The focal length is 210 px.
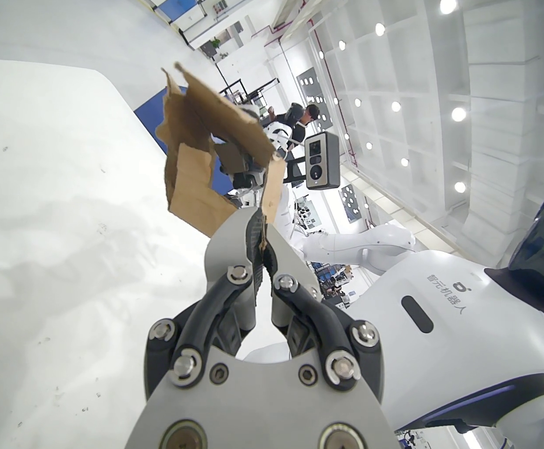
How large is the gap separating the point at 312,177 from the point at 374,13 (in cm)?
666.2

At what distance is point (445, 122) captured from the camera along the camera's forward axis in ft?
14.56

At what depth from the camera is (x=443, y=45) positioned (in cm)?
365.4

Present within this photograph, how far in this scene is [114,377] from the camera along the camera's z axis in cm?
25.1

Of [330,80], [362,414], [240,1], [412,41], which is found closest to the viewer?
[362,414]

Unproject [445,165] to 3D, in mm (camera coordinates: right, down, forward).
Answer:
(4086, -1389, 4944)

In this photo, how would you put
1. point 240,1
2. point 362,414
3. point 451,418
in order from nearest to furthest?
point 362,414 < point 451,418 < point 240,1

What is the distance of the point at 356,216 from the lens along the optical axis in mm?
7118

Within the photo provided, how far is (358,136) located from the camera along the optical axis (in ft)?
23.96

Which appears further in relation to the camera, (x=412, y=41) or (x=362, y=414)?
(x=412, y=41)

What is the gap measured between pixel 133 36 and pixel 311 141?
385.2 cm

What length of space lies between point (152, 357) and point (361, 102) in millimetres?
7903

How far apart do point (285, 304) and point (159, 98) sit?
0.81 metres

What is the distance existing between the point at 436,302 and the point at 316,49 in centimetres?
868.7

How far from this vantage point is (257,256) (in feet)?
0.40

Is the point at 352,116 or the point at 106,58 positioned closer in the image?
the point at 106,58

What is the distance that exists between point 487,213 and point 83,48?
6979 millimetres

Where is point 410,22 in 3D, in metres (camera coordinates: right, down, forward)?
(2.690, -3.927, 3.861)

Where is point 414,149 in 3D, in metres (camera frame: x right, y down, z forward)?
(3.735, -1.955, 5.540)

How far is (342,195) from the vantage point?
7267 millimetres

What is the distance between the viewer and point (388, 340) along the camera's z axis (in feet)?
1.17

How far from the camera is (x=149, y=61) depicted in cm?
274.7

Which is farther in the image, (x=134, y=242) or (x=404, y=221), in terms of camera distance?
(x=404, y=221)
